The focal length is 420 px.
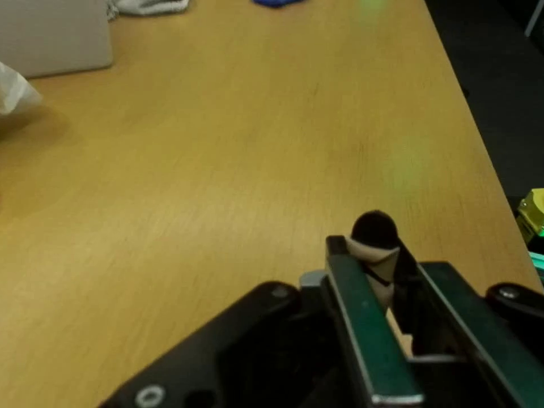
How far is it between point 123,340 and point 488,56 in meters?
3.164

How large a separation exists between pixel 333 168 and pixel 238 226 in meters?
0.126

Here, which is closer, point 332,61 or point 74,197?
point 74,197

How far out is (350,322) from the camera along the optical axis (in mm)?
97

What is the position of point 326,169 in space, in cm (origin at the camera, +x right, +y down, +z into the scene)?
(5.6, -3.5, 41.9)

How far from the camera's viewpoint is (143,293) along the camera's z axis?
30.1 cm

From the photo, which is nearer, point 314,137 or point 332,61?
point 314,137

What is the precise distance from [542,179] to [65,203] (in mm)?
2017

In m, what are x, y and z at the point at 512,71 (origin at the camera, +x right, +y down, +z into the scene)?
(1.562, -0.860, 2.639)

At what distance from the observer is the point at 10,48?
0.481 m

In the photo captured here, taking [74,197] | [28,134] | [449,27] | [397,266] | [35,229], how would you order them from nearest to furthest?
[397,266]
[35,229]
[74,197]
[28,134]
[449,27]

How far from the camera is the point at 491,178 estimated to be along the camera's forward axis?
0.426 meters

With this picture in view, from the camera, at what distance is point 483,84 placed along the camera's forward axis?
8.147 feet

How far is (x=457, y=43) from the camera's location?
2929mm

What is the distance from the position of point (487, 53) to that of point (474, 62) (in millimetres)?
224

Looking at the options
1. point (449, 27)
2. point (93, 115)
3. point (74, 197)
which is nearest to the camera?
point (74, 197)

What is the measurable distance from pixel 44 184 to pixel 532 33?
367.8 centimetres

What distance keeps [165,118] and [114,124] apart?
5.4 centimetres

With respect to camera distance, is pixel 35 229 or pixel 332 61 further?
pixel 332 61

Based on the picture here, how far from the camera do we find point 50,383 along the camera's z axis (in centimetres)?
25.2

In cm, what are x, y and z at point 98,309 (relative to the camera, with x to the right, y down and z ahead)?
(-11.8, 7.2, 28.9)

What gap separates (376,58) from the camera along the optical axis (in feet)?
2.056

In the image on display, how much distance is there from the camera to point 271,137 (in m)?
0.456
